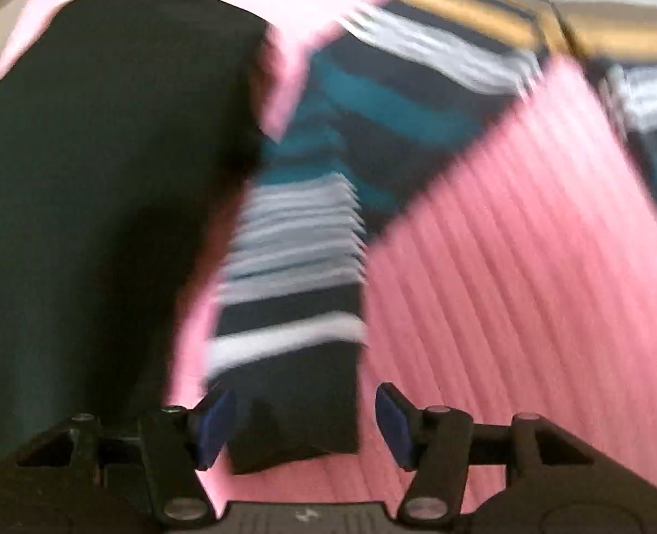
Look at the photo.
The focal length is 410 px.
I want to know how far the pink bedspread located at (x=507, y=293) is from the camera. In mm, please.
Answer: 218
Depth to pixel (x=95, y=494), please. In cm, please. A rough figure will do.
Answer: 6
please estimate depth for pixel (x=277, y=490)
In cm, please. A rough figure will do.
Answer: 21
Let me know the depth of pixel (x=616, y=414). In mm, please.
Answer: 180
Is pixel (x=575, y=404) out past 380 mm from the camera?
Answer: no
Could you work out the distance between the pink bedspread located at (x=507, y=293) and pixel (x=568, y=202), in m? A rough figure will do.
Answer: 0.08
